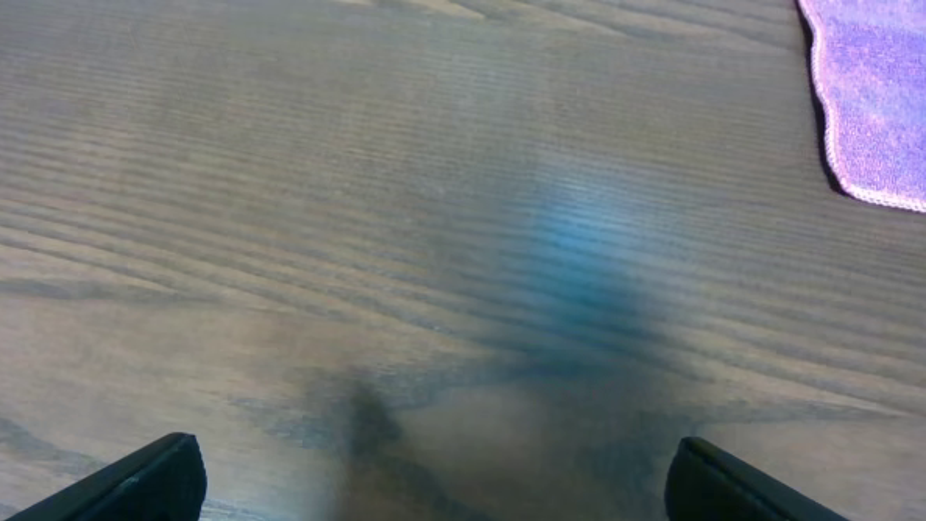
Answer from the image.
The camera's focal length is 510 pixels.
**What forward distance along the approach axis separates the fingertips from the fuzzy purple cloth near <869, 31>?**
0.218 m.

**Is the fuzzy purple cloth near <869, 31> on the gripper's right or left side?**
Right.

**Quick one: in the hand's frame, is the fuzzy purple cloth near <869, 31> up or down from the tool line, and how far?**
Up 0.074 m.

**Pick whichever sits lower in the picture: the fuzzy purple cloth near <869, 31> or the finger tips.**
The finger tips.

